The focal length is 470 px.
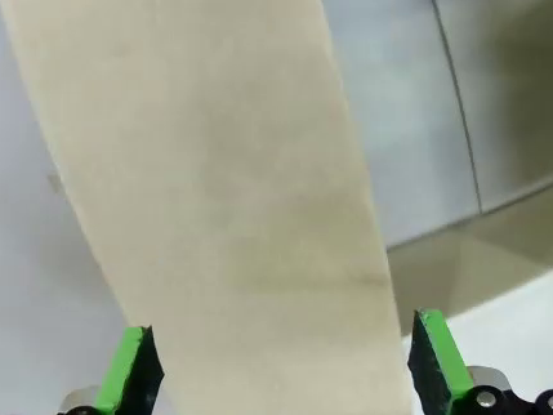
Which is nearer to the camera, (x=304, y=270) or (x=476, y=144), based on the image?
(x=304, y=270)

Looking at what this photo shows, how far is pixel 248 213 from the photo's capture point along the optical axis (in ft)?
0.550

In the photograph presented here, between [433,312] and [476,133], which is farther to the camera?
[476,133]

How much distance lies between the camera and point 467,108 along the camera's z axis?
30.5 centimetres

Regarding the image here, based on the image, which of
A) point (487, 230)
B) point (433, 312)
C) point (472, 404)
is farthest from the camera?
point (487, 230)

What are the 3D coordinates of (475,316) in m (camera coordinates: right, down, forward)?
(0.110, 0.060, 0.238)

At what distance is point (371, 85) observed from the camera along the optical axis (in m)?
0.292

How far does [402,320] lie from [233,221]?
132 millimetres

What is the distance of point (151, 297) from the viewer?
0.647 ft

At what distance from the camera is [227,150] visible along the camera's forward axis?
16.0 cm

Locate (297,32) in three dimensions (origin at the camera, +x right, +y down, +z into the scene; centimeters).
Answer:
(0.7, -5.4, 13.9)

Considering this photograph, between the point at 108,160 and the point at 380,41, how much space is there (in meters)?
0.193

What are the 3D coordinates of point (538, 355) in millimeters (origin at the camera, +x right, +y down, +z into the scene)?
(162, 92, 249)

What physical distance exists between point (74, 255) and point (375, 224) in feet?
0.752

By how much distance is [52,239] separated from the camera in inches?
11.73

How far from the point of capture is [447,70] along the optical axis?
0.296m

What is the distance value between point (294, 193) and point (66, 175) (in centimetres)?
9.9

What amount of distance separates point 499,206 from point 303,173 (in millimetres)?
240

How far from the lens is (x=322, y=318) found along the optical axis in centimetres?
17.6

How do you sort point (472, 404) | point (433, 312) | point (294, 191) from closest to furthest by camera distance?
point (472, 404), point (433, 312), point (294, 191)

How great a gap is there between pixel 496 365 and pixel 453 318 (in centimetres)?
4.9

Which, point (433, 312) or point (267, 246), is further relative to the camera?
point (267, 246)

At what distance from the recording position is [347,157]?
0.493ft
